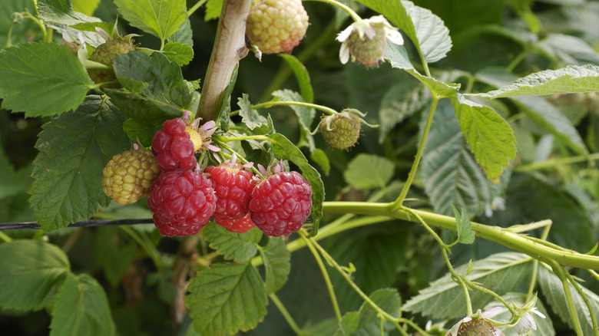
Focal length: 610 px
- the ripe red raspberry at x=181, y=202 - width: 21 mm
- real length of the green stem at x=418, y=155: 44 mm
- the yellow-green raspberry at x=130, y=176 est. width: 18 mm
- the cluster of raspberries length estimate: 63 mm
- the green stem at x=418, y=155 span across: 2 mm
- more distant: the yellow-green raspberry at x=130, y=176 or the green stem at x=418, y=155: The green stem
